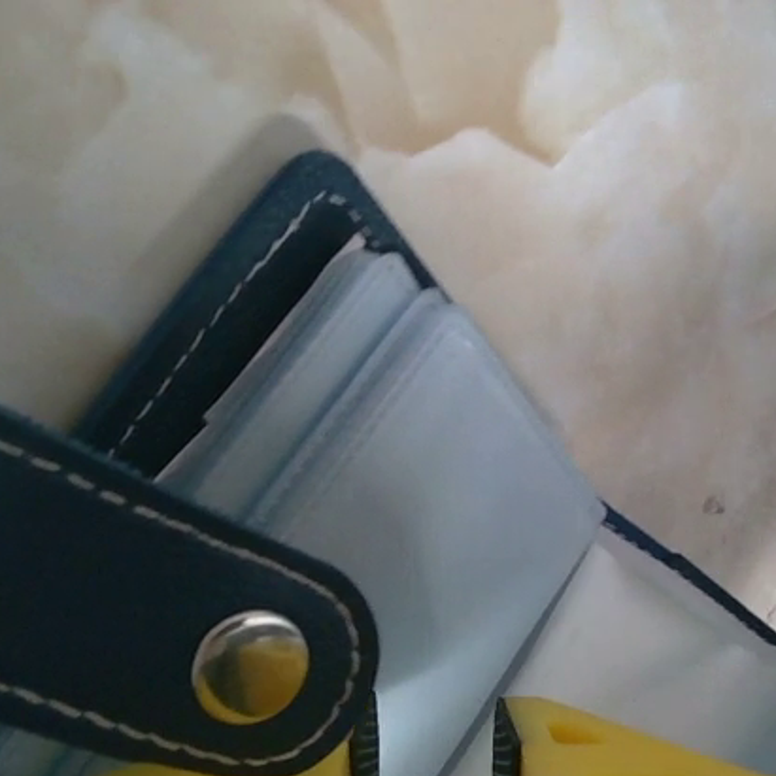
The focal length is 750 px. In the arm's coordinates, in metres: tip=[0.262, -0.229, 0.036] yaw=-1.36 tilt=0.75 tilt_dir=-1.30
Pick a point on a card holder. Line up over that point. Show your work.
Card holder: at (388, 472)
Spot straight below the gripper: (388, 691)
Offset right in the image ~ 0.001 m
Offset up in the image ~ 0.033 m
Image right, in the arm's axes = (cos(yaw), sin(yaw)) = (cos(-1.36), sin(-1.36)) = (0.209, -0.978)
Image up, in the arm's axes = (-sin(yaw), cos(yaw)) = (0.978, 0.209)
Move = offset right * image right + offset up * image up = 0.001 * (0.209, -0.978) + 0.033 * (0.978, 0.209) = (0.032, 0.006) m
Target = tip + move = (0.262, -0.229) + (0.032, 0.006) = (0.294, -0.223) m
Length of the move = sqrt(0.032**2 + 0.006**2) = 0.033 m
Already lined up (within 0.02 m)? 0.033 >= 0.02, so no
